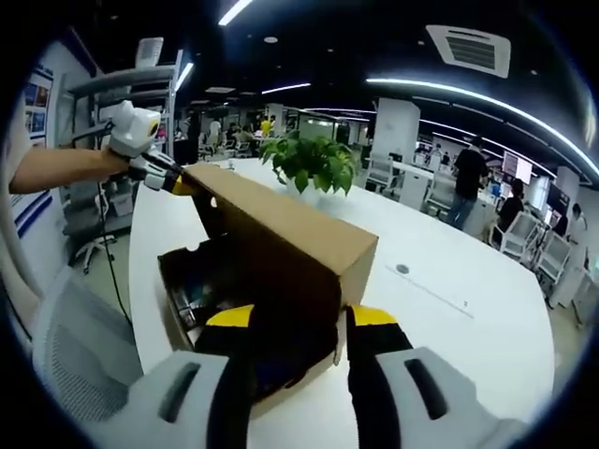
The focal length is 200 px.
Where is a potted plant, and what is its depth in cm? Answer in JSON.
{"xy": [316, 164], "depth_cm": 65.7}
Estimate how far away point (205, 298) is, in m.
0.290
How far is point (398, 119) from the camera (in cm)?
444.9
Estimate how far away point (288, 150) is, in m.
0.618
